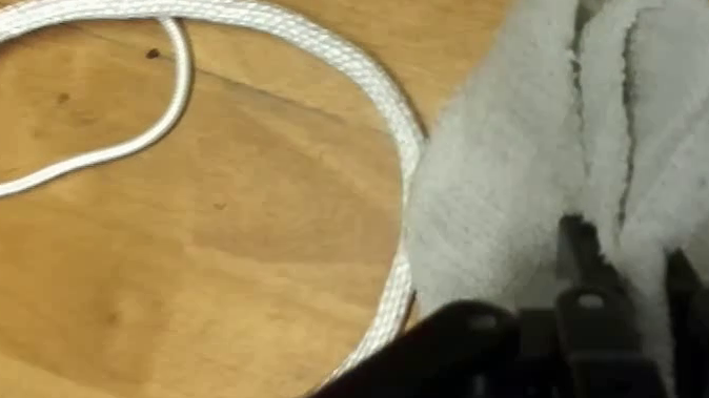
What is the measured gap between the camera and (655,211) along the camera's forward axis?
5.65 inches

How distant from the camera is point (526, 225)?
162mm

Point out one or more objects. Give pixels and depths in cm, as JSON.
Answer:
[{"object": "pale grey cloth", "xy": [493, 203], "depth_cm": 16.6}, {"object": "bench", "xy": [271, 169], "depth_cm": 36.5}]

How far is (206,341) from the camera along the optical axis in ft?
1.220

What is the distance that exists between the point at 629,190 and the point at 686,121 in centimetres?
1.8

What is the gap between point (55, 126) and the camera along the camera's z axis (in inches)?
15.34

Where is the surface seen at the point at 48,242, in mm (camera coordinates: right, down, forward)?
(-141, 20, 390)

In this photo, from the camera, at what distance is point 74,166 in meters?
0.384

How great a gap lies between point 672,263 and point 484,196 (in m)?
0.044

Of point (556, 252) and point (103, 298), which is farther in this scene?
point (103, 298)

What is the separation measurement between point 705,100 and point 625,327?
0.056 meters

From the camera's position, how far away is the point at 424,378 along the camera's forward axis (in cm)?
10.7

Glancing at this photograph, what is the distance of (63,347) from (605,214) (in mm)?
310

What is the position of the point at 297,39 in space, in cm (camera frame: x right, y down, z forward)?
(-2.5, -7.2, 35.0)

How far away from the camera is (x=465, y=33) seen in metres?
0.343

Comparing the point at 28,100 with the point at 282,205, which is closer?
the point at 282,205

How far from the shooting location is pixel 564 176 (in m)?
0.156

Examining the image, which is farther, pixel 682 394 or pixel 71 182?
pixel 71 182
